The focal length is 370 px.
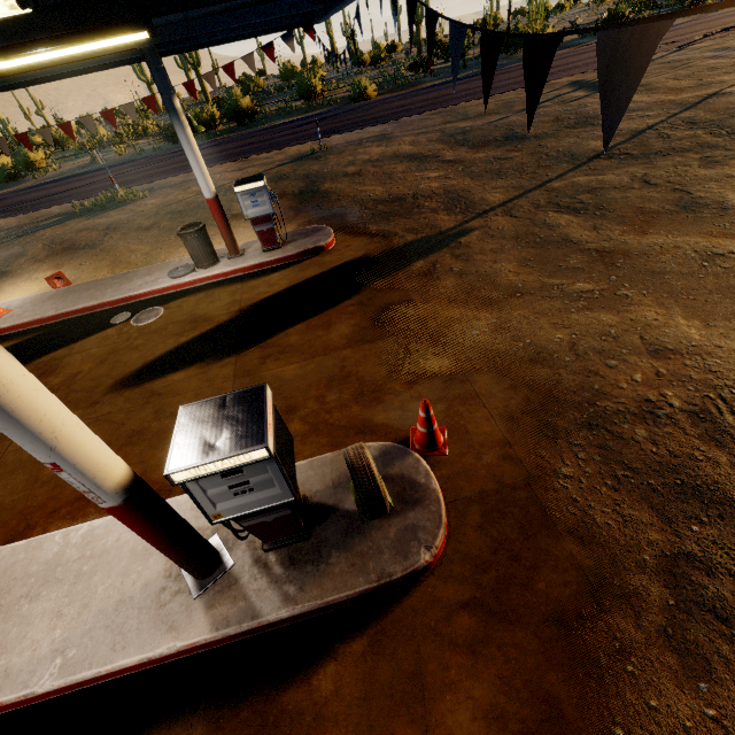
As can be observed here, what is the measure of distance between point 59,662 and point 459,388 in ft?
15.4

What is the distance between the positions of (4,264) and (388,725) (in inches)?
634

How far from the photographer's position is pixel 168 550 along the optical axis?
2906 mm

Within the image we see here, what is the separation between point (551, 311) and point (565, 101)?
13616mm

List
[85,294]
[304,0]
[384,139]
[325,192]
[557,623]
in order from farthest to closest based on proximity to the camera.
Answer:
[384,139], [325,192], [85,294], [304,0], [557,623]

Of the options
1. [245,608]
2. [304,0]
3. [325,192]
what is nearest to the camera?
[245,608]

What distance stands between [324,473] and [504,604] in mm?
2019

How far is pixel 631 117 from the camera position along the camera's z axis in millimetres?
11594

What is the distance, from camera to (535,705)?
8.34 feet

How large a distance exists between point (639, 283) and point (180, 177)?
17853mm

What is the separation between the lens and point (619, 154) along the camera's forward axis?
975 cm

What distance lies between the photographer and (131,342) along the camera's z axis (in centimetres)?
709

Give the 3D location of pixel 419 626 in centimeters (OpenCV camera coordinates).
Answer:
(42, 210, 299)

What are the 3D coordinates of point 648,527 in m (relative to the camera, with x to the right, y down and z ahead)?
(2.49, 1.42, 3.26)

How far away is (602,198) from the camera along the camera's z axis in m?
8.18

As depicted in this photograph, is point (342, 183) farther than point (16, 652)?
Yes

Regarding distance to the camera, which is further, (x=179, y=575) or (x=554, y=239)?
(x=554, y=239)

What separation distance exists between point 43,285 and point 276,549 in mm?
11155

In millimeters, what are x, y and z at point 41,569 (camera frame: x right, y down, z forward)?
(-3265, 2021, 3686)

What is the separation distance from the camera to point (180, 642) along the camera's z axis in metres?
3.00

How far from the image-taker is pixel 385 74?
33.2 m

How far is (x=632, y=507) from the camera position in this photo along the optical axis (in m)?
3.42

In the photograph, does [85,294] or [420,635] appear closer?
[420,635]
